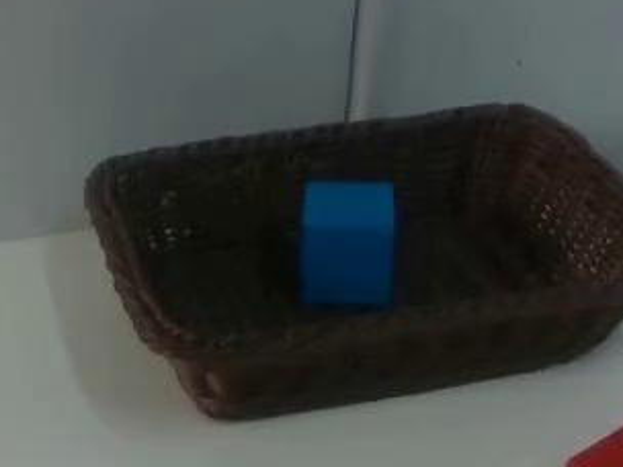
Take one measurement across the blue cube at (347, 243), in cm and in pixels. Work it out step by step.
Real size ~ 4.8 cm
Edges: (302, 243), (394, 243)
Apparent size = 394 - 302 = 92 px
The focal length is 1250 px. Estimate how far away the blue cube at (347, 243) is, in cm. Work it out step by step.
Depth = focal length * real size / apparent size = 1250 * 4.8 / 92 = 65.2 cm
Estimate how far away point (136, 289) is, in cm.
61.9
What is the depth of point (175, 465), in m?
0.624
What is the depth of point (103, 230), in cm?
66.5
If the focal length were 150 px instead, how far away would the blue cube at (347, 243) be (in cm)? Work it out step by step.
Depth = focal length * real size / apparent size = 150 * 4.8 / 92 = 7.8 cm
